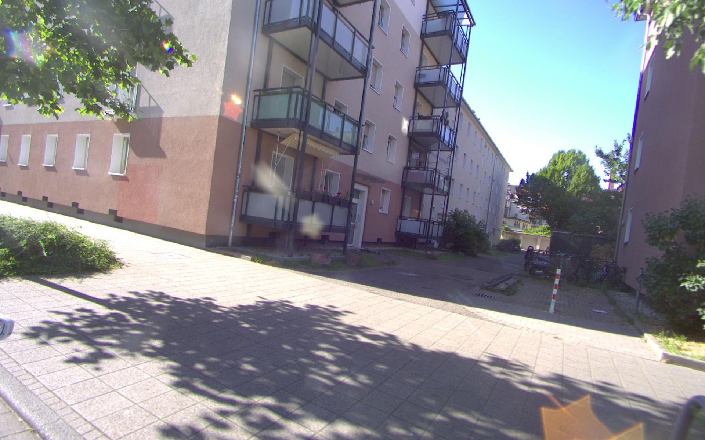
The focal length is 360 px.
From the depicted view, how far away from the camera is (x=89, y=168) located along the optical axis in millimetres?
13754

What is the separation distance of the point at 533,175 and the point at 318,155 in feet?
142

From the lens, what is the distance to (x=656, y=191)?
10.3 metres

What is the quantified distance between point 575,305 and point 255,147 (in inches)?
394

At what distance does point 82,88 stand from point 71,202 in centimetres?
983

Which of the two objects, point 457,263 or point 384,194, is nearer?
point 457,263

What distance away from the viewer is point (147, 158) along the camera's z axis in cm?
1185

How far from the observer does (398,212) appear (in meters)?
21.4

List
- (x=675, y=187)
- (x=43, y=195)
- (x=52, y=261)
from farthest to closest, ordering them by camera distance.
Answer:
1. (x=43, y=195)
2. (x=675, y=187)
3. (x=52, y=261)

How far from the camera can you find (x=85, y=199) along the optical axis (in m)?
13.8

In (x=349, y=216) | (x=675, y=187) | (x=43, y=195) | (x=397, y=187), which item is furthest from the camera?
(x=397, y=187)

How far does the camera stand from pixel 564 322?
23.1ft

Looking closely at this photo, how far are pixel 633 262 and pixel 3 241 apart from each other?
1628cm

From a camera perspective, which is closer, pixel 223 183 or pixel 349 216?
pixel 223 183

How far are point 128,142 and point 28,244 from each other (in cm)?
760

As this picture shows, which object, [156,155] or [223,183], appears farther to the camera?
[156,155]

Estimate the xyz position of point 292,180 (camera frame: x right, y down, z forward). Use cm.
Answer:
(-222, -169, 1301)

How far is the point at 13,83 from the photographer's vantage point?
5432 millimetres

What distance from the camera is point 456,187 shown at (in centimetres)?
3296

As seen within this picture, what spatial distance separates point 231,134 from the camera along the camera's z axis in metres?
10.6

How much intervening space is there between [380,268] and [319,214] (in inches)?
104

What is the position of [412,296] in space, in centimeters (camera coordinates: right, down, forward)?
(127, 140, 785)

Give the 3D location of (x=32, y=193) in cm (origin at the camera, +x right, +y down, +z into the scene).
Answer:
(-1457, -160, 1639)
